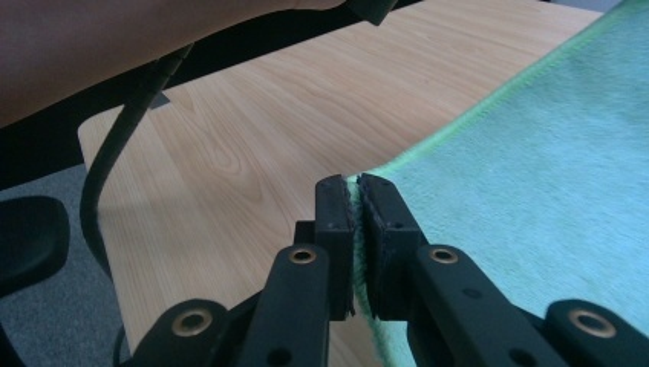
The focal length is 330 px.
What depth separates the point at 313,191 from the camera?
0.235 m

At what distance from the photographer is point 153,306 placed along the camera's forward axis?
181 millimetres

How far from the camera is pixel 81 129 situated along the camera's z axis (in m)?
0.323

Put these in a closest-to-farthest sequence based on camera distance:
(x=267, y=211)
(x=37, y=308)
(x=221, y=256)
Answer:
1. (x=221, y=256)
2. (x=267, y=211)
3. (x=37, y=308)

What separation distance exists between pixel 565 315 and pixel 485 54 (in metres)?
0.381

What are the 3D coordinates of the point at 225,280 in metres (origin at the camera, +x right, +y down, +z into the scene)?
(-0.056, 0.056, 0.189)

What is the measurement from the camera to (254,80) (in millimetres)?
368

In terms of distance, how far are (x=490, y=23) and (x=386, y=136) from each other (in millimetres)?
286

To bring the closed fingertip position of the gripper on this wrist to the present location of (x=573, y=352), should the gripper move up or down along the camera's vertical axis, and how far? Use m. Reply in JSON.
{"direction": "down", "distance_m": 0.020}

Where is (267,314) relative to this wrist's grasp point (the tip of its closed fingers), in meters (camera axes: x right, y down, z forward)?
(-0.018, 0.015, -0.058)

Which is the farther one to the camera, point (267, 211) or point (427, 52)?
point (427, 52)

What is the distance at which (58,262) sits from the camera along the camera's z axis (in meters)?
0.246

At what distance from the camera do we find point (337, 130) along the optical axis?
28.4cm

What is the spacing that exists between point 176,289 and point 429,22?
448 millimetres

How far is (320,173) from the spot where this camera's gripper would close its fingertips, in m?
0.136

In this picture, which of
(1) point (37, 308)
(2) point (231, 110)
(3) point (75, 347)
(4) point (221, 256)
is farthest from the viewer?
(1) point (37, 308)

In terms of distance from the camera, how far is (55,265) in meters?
0.242

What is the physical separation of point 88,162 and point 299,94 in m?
0.199

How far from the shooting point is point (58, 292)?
91.9cm

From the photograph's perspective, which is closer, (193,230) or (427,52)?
(193,230)

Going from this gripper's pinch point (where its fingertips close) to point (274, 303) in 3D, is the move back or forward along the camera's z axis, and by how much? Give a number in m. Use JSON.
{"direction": "back", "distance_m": 0.056}

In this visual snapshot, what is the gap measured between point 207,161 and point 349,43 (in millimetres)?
253

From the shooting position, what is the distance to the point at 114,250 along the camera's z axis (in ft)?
0.693

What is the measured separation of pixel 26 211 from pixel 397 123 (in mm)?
307

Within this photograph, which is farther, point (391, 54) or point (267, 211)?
point (391, 54)

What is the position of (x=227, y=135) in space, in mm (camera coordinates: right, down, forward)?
(-86, -42, 295)

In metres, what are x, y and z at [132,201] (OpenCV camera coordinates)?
(-0.141, 0.013, 0.243)
